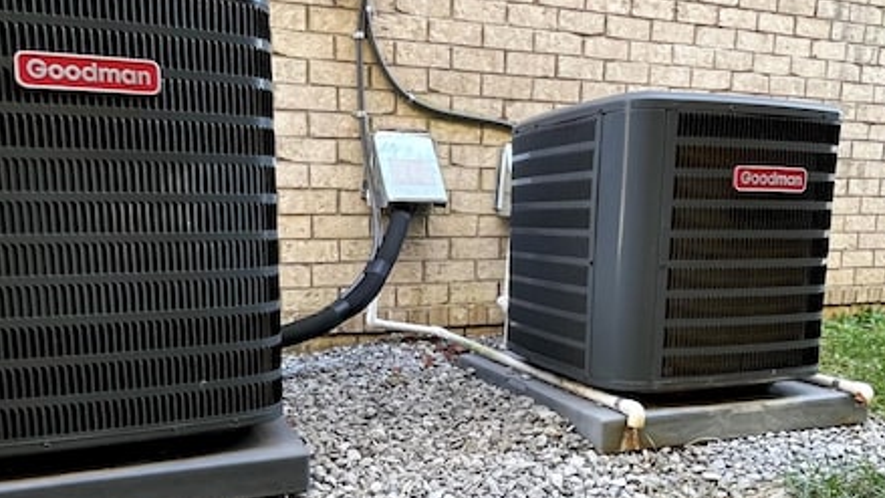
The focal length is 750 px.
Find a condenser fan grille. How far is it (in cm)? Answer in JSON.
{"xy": [67, 200], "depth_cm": 134.9}
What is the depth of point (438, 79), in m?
2.755
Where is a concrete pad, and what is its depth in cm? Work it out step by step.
Position in the image: (686, 410)
Edges: (460, 361), (863, 418)
Apparent size = √((863 - 460)² + (418 - 361)²) = 407 px
Real size ≈ 106.0 cm
Depth = focal length × real size / apparent size = 750 × 106.0 / 407 = 195.3 cm
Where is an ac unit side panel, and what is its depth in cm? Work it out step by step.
Position in the image: (553, 242)
Edges: (547, 367), (561, 119)
Apparent size = √((561 - 547)² + (367 - 119)²) = 248 px
Real size ≈ 69.9 cm
Depth = focal length × real size / apparent size = 750 × 69.9 / 248 = 211.4 cm
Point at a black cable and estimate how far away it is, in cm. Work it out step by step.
Position in the image: (392, 75)
Edges: (359, 1), (504, 130)
Apparent size = √((504 - 359)² + (130 - 1)²) = 194 px
Real size ≈ 67.5 cm
Depth = focal length × real size / apparent size = 750 × 67.5 / 194 = 261.0 cm
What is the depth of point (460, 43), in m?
2.771
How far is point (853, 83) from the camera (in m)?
3.548
